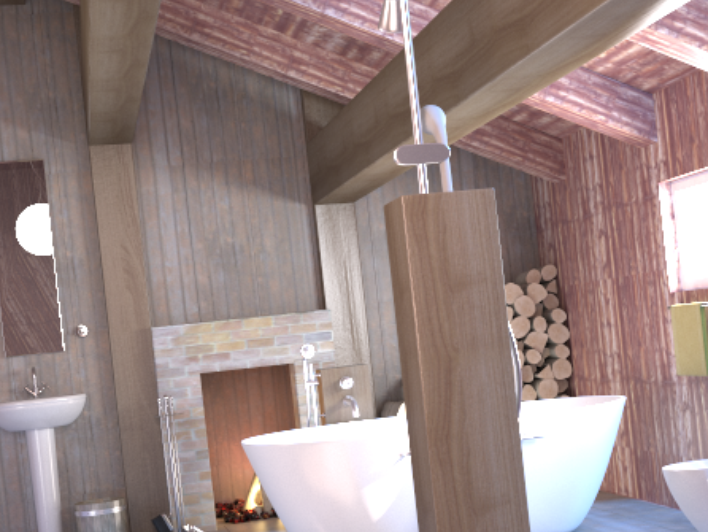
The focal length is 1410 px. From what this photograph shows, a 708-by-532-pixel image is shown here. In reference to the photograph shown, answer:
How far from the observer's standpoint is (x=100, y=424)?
8916 millimetres

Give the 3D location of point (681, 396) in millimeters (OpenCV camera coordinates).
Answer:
(1723, 683, 7276)

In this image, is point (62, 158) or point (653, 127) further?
point (62, 158)

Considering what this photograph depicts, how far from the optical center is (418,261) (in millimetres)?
3742

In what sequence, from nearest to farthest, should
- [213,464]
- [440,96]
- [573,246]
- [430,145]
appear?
[430,145], [440,96], [573,246], [213,464]

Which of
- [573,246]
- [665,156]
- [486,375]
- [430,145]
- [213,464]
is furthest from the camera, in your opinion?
[213,464]

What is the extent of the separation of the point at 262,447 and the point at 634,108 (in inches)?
103

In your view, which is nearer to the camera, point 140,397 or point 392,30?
point 392,30

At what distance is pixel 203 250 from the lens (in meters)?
9.11

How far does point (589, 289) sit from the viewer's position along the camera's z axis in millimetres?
8557

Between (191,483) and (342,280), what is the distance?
161cm

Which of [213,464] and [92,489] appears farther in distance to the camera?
[213,464]

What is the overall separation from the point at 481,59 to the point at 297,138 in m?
4.15

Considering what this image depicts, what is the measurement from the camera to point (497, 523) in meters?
3.73

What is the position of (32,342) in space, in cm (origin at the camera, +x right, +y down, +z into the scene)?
(-197, 47, 885)

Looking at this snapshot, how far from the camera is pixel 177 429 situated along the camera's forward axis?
28.8 feet

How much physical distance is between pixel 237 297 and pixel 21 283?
1323mm

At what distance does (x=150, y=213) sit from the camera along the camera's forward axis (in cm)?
906

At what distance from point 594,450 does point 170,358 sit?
3064 mm

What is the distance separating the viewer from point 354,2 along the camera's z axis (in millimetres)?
7080

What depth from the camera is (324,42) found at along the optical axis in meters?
8.45

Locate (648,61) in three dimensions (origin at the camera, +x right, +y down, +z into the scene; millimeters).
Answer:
(1435, -998, 6823)

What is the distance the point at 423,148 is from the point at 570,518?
11.0 ft
